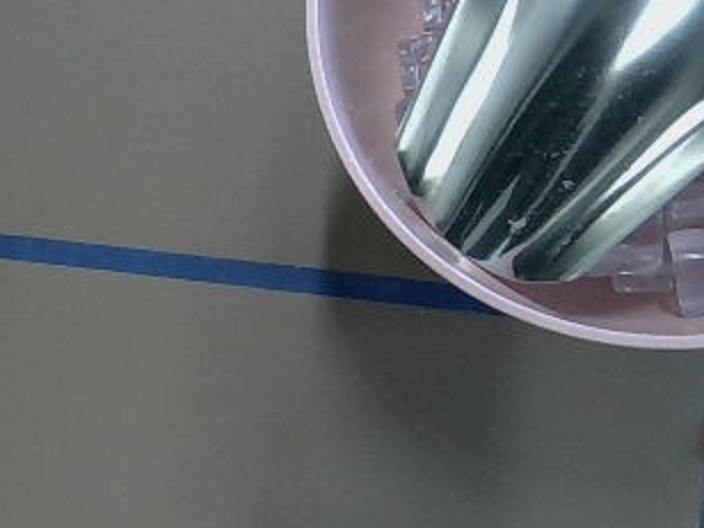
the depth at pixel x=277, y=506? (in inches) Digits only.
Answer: 15.4
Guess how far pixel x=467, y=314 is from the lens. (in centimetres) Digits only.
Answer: 39.2
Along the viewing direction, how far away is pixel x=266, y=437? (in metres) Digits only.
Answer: 0.395
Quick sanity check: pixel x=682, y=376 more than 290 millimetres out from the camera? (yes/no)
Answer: yes
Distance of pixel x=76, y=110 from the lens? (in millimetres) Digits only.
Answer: 426
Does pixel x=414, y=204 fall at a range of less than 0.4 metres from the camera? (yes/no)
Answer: yes
